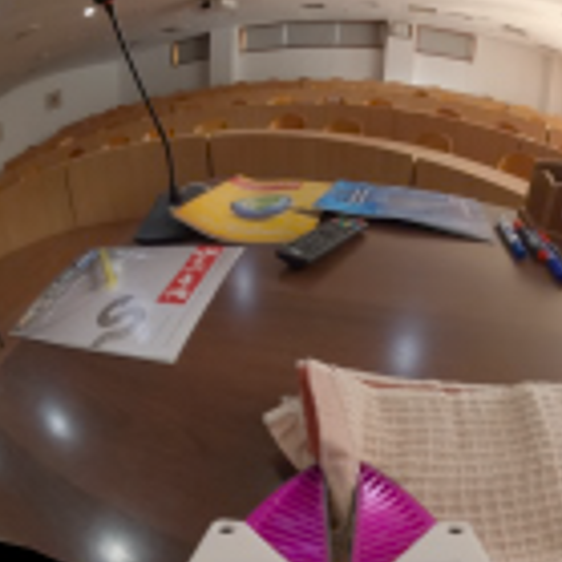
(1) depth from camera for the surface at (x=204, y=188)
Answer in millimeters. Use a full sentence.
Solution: In this image, the depth of the surface at (x=204, y=188) is roughly 618mm.
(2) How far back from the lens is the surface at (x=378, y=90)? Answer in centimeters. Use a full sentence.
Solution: The range from the camera to the surface at (x=378, y=90) is 448cm.
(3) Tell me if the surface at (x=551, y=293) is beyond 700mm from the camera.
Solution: nope
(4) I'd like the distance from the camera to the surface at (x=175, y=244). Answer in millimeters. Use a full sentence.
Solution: Measured from the camera, the surface at (x=175, y=244) is 493mm away.
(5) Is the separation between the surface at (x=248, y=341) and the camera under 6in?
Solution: nope
